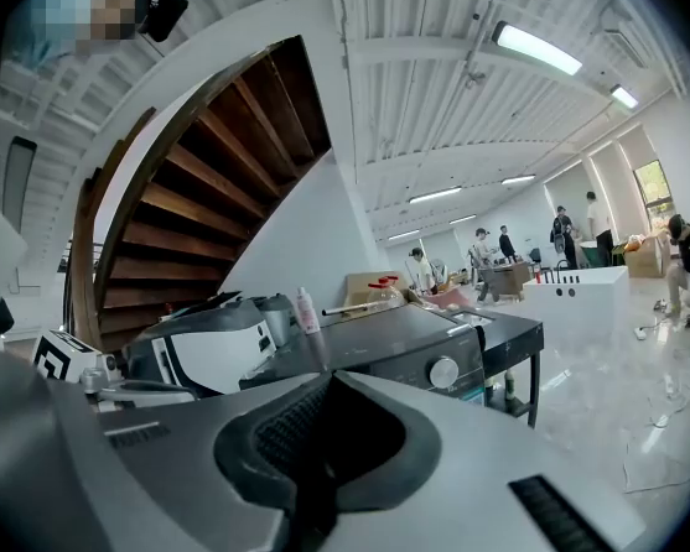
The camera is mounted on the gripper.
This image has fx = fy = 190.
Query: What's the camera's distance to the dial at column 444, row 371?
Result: 33 cm.
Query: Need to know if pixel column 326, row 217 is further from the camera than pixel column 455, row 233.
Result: No.
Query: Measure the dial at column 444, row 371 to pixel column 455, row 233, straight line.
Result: 640 cm.
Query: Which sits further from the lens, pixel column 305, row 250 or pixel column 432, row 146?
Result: Pixel column 432, row 146.
